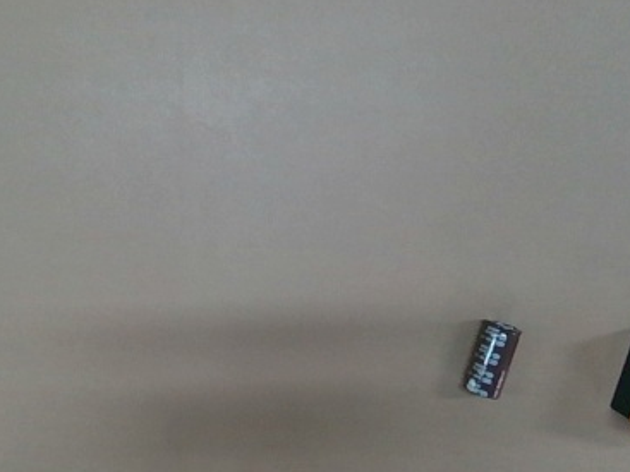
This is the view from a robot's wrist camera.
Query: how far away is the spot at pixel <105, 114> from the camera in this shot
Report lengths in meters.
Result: about 0.536 meters
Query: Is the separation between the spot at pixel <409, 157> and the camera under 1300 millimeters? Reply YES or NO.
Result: YES
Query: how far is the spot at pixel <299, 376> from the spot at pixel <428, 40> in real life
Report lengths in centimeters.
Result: about 29.9 centimeters
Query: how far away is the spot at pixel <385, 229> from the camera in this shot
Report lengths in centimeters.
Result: about 56.7 centimeters
